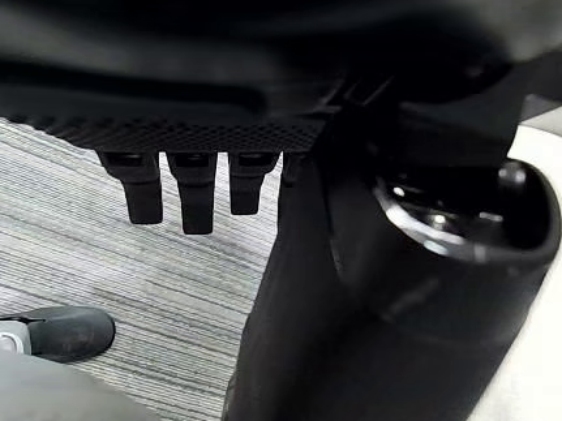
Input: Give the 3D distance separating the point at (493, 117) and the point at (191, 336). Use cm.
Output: The Euclidean distance from the point at (493, 117) to the point at (191, 336) measures 55.3 cm.
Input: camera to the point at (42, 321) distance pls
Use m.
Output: The point at (42, 321) is at a depth of 0.479 m.
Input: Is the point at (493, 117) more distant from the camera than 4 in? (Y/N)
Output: N.
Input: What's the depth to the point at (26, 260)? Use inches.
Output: Looking through the camera, the point at (26, 260) is about 19.5 in away.
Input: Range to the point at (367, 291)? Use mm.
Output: The camera is separated from the point at (367, 291) by 69 mm.
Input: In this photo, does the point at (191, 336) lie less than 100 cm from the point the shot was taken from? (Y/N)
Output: Y.
